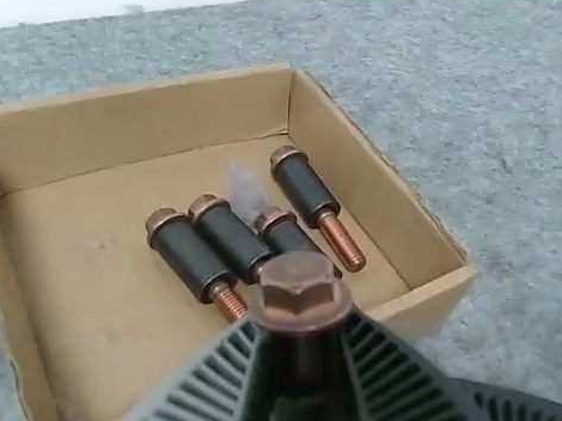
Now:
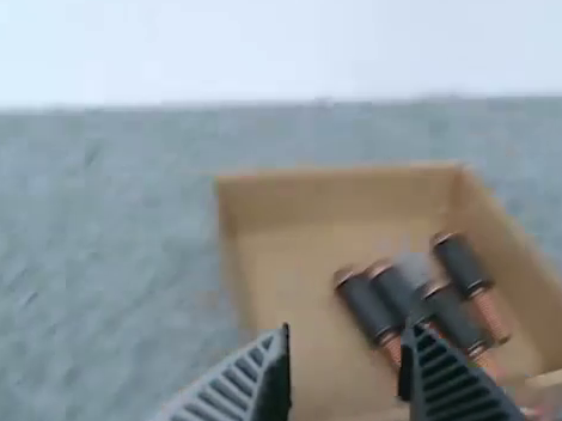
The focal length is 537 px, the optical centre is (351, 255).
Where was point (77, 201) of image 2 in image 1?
out of view
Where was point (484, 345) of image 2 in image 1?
[337, 275]
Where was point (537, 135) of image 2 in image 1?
[391, 28]
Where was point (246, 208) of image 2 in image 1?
[19, 153]
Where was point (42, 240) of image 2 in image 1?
out of view
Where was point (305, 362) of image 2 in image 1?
[115, 335]
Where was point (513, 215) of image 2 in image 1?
[367, 122]
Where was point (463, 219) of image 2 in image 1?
[305, 133]
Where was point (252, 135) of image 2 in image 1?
[39, 60]
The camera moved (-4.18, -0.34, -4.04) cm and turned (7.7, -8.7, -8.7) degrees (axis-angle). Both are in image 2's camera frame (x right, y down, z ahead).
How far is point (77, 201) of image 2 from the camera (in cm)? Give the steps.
Same point in image 1: out of view, so can't triangulate
Estimated depth ≈ 30.7 cm
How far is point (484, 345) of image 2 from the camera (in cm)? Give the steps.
Same point in image 1: (337, 275)
Lens distortion: small
Without the rotation = (337, 275) rotated by (-7.7, 8.7, 8.7) degrees = (411, 352)
Shift in x = 411 - 484 = -73 px
Pixels from centre = 411 - 351 = 60 px
Depth = (focal length × move right - pixels from centre × move ahead) / shift = (537 × (-4.18) - 60 × (-4.04)) / (-73) = (-2244.66 - (-242.4)) / (-73) = -2002.26 / (-73) = 27.4 cm
